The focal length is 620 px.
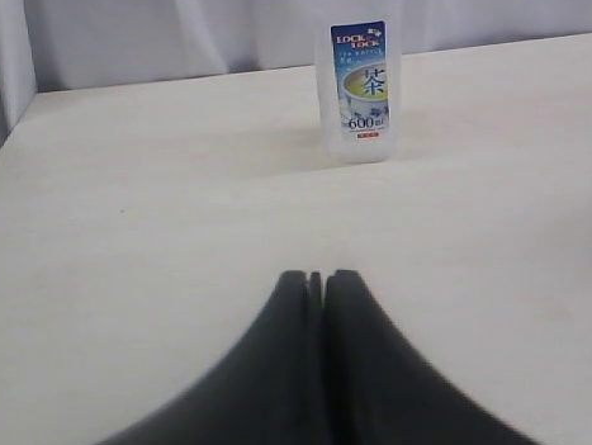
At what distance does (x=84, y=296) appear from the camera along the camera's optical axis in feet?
1.333

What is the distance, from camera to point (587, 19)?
658mm

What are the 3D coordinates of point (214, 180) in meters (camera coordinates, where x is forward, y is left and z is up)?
(0.499, 0.064, 0.034)

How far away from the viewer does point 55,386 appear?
35.2cm

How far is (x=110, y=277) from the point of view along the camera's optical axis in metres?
0.418

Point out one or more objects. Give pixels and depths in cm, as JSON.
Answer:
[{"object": "tall translucent container", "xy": [358, 43], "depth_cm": 43.4}, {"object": "pale table", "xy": [154, 233], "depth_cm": 45.1}]

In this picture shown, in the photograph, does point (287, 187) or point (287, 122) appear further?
point (287, 122)

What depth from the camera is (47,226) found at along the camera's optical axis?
0.472 metres

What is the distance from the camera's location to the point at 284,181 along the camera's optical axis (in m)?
0.487

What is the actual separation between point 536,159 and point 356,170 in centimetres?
14.0

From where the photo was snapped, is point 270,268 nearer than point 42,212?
Yes

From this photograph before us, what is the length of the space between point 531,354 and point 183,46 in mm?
466

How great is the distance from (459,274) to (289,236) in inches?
4.64

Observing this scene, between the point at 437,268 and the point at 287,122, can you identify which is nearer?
the point at 437,268

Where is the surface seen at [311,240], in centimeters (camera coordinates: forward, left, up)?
(42.6, -1.0, -1.2)

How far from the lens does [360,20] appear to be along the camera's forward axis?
424 millimetres

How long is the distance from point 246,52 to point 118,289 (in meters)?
0.336

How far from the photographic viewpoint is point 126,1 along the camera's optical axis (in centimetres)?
61.2
